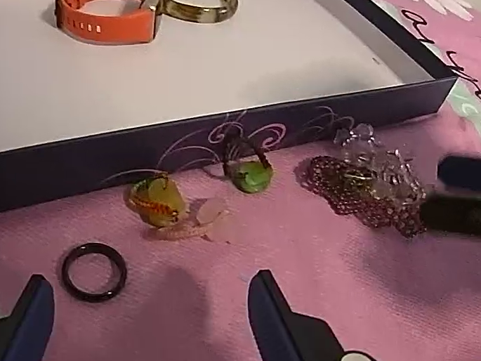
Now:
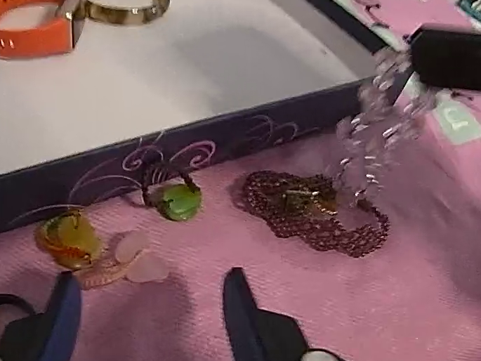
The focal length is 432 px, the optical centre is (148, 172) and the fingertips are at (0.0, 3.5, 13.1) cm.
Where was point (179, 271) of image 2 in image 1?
[251, 235]
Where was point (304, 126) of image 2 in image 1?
[360, 120]
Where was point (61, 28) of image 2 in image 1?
[144, 18]
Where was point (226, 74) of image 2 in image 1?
[289, 71]
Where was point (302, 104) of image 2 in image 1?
[358, 101]
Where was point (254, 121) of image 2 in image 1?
[318, 110]
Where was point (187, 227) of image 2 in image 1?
[259, 198]
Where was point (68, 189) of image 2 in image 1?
[159, 155]
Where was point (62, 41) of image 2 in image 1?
[144, 31]
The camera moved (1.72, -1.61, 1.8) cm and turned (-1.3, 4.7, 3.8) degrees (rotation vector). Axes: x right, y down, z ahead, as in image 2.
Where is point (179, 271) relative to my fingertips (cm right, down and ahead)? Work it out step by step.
Same point in image 1: (251, 235)
Lens distortion: small
With the camera's turn undone = (251, 235) rotated by (1.3, -4.7, -3.8) degrees = (217, 218)
Disparity in y = 218 - 271 = -53 px
Pixels from centre = 218 - 172 = 46 px
Depth = (focal length * move down - pixels from centre * move ahead) / disparity = (432 * (-1.61) - 46 * 1.8) / (-53) = (-695.52 - 82.8) / (-53) = -778.32 / (-53) = 14.7 cm
Right of the camera = (x - centre x) * depth / focal length = (179 - 148) * 14.7 / 432 = 1.1 cm
Down from the camera = (y - centre y) * depth / focal length = (271 - 172) * 14.7 / 432 = 3.4 cm
Offset = (right, down, depth) - fingertips = (1.1, 3.4, 14.7) - (0.0, 3.5, 13.1) = (1.1, -0.1, 1.6) cm
Between the fingers? no
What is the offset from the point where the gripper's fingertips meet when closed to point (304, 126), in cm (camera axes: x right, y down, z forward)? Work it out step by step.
Same point in image 1: (360, 120)
Lens distortion: too large to triangulate
Depth by eye ~ 18.9 cm
Right of the camera ~ 7.1 cm
Down from the camera ~ -2.2 cm
Offset = (right, down, depth) - fingertips = (7.1, -2.2, 18.9) - (0.0, 3.5, 13.1) = (7.1, -5.7, 5.8) cm
Between the fingers? no
